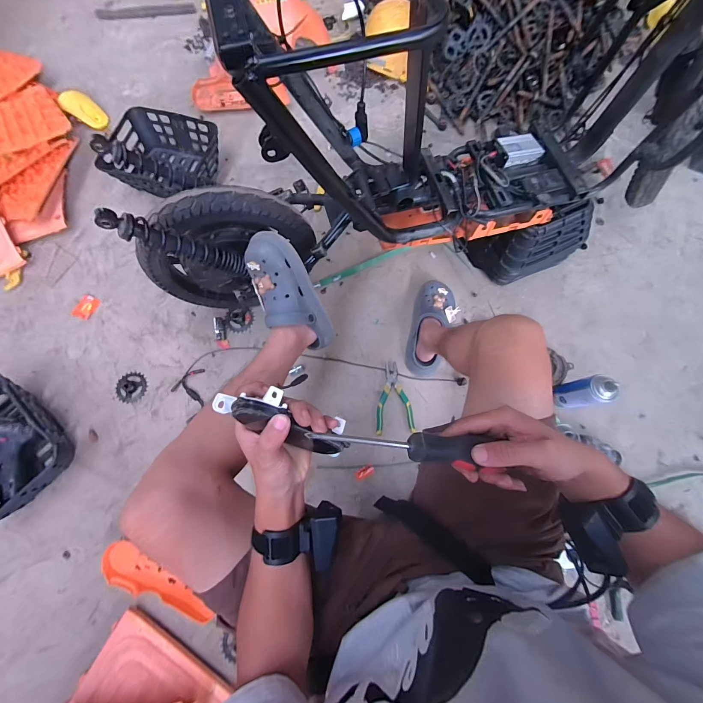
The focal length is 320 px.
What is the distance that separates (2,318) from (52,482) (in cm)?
56.5

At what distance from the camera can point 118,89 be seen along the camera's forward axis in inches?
51.61

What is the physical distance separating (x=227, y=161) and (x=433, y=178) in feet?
2.78

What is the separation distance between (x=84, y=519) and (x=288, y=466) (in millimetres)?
843

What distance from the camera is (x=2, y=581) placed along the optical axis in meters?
0.76

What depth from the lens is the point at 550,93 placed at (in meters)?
1.22

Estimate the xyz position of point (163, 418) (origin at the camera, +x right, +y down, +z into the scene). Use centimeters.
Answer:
(-52.9, 18.9, 89.1)

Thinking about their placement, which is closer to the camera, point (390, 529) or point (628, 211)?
point (390, 529)

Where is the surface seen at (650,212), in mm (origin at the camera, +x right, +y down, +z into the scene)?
(1081, -504, 1145)

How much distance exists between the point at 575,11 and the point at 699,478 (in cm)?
161.7

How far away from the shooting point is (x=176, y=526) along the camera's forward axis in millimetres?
374

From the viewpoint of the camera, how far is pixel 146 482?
1.257 feet

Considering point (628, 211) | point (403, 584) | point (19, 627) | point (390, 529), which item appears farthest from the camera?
point (628, 211)

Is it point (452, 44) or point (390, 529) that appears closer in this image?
point (390, 529)

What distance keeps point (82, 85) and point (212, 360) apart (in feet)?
4.55

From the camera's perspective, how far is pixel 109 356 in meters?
0.94

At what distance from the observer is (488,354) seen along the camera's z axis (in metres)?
0.46

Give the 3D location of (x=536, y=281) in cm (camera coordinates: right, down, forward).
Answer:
(59.9, -22.5, 102.5)

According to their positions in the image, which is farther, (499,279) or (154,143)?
(154,143)

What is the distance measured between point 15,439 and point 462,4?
202.0 centimetres

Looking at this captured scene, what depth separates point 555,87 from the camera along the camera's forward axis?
1.21m

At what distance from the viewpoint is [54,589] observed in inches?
29.56

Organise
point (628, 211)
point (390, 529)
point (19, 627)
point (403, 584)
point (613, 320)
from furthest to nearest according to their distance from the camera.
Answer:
point (628, 211) → point (613, 320) → point (19, 627) → point (390, 529) → point (403, 584)
